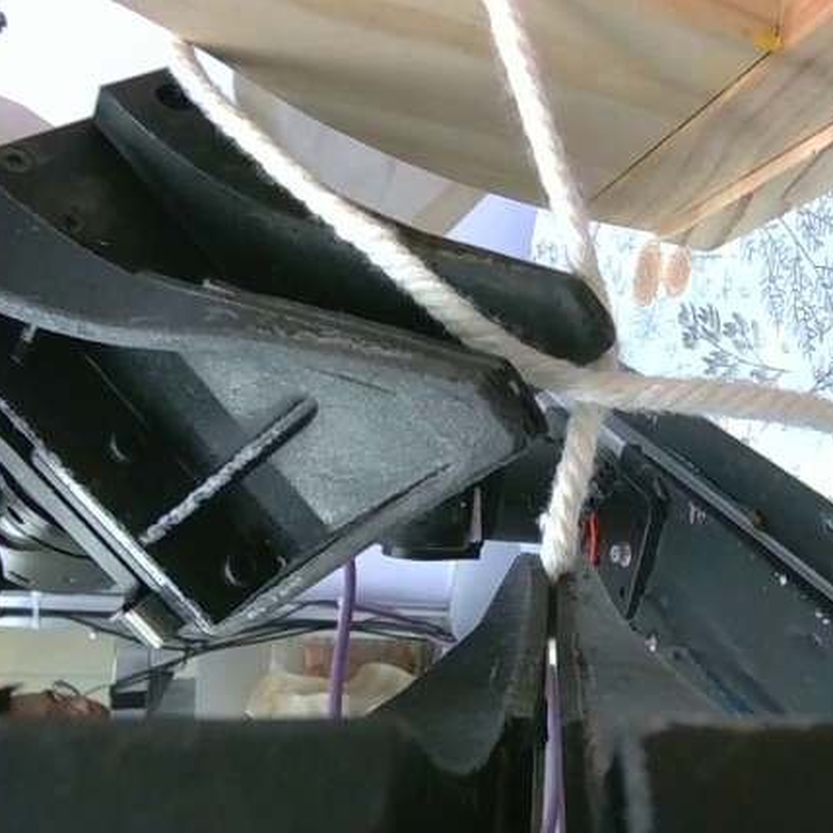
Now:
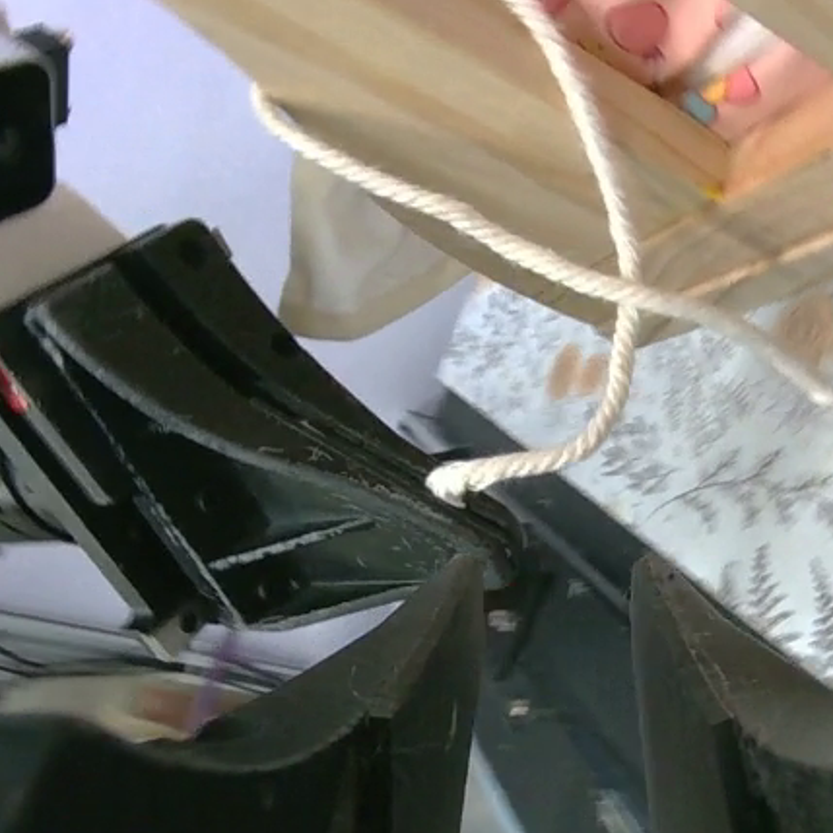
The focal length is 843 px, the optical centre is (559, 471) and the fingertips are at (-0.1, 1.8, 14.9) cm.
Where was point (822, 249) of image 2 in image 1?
out of view
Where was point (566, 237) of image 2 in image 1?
[590, 139]
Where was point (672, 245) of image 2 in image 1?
[723, 123]
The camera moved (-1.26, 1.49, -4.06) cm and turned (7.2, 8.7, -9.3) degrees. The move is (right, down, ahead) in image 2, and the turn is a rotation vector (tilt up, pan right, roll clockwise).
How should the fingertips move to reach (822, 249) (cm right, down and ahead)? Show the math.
Match in image 1: out of view, so can't triangulate
Estimated depth ~ 20.0 cm
Right of the camera = (x - centre x) * depth / focal length = (822 - 559) * 20.0 / 843 = 6.2 cm
Down from the camera = (y - centre y) * depth / focal length = (249 - 471) * 20.0 / 843 = -5.3 cm
From the fingertips = (right, down, depth) - fingertips = (6.2, -5.3, 20.0) - (-0.1, 1.8, 14.9) = (6.3, -7.1, 5.1) cm
Would closing now pinch that exact spot? no
